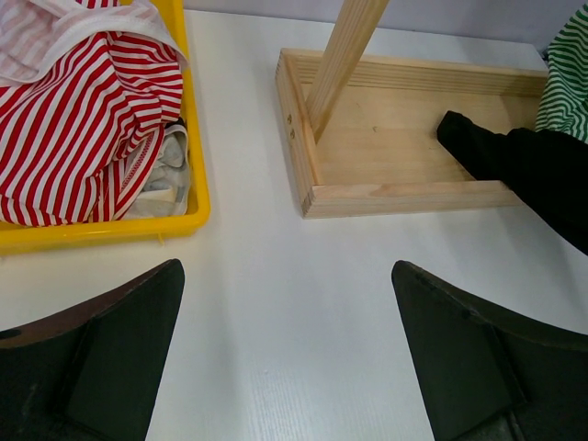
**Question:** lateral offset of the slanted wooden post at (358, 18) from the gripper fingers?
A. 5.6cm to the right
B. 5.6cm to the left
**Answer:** A

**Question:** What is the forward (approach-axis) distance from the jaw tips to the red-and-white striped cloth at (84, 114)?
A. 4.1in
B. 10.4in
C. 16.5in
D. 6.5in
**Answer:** D

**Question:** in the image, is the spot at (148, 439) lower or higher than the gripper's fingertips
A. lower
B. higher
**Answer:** A

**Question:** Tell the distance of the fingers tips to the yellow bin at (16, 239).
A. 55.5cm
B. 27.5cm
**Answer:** B

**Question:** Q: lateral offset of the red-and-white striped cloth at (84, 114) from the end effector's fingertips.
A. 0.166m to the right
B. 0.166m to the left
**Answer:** B

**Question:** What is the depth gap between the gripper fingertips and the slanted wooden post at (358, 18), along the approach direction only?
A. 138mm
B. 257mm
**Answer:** B

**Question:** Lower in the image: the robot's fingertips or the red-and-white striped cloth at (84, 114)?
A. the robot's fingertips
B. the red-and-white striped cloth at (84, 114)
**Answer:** A

